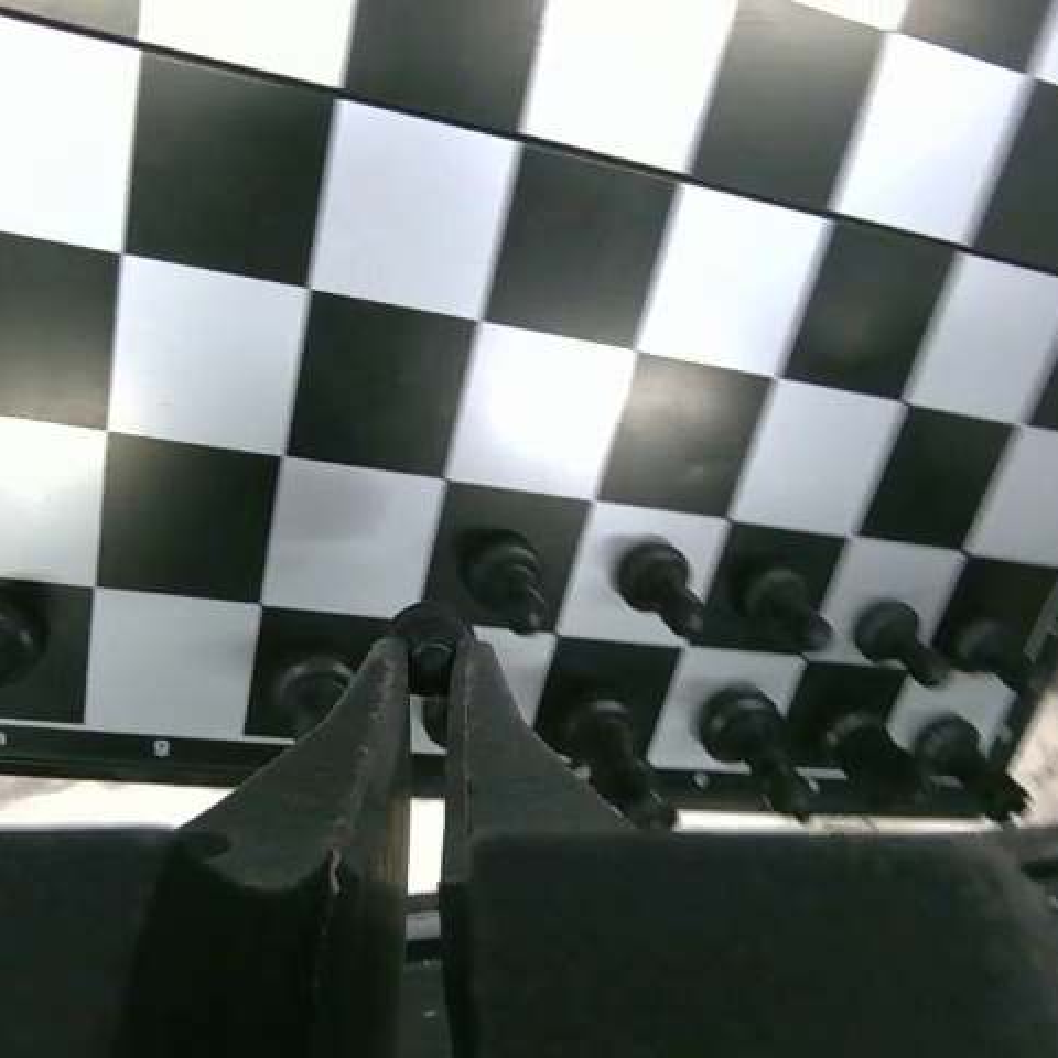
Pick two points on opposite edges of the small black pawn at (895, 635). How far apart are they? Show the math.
Real size ≈ 2.4 cm
Edges: (858, 617), (947, 661)
Size in the image = sqrt((947 - 858)^2 + (661 - 617)^2) = 99 px
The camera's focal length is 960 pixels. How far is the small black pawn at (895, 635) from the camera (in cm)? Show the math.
Depth = focal length * real size / size in the image = 960 * 2.4 / 99 = 23.3 cm
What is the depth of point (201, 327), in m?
0.167
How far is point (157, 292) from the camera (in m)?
0.163
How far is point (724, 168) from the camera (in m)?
0.174
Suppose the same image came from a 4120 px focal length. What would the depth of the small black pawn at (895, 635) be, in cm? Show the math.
Depth = focal length * real size / size in the image = 4120 * 2.4 / 99 = 99.9 cm
